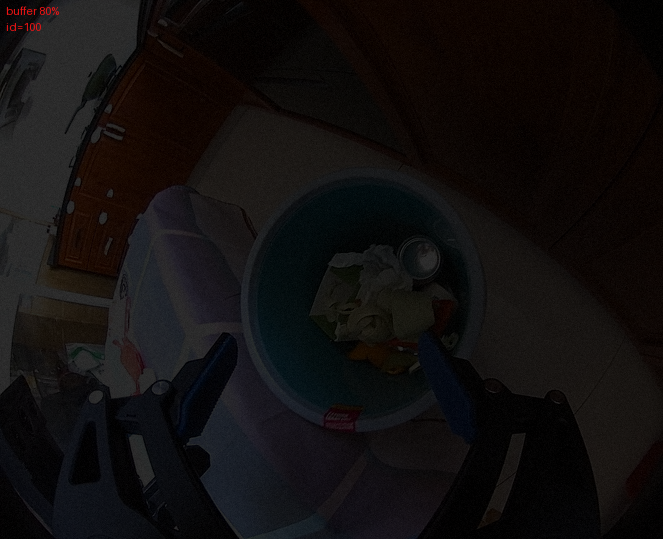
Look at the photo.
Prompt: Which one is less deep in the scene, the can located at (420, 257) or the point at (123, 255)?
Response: Looks like the can located at (420, 257).

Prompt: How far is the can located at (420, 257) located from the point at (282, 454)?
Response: About 9.6 in apart.

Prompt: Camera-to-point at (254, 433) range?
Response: It's 6.8 in away.

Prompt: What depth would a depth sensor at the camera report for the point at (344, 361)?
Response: Depth: 13.0 in.

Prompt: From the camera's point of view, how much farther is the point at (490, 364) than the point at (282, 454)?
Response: Around 11.5 in deeper.

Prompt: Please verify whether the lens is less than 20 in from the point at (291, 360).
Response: Yes

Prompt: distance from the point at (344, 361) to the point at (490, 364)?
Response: It's about 14.8 in.

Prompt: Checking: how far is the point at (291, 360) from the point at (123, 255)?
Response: roughly 58.4 in

